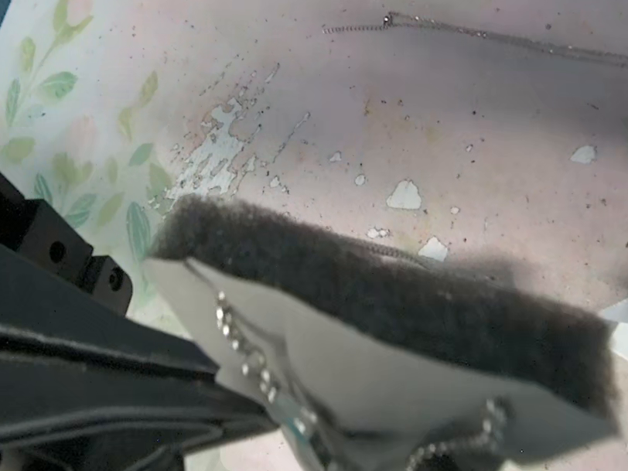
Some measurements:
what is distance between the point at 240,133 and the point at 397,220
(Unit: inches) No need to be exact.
About 5 inches, straight-line.
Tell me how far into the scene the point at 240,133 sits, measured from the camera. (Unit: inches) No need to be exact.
Approximately 15 inches.
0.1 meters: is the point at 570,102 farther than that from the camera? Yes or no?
yes
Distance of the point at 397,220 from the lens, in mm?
It's roughly 326 millimeters from the lens.
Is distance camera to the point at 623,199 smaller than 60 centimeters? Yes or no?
yes
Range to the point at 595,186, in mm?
I'd estimate 284 millimeters.
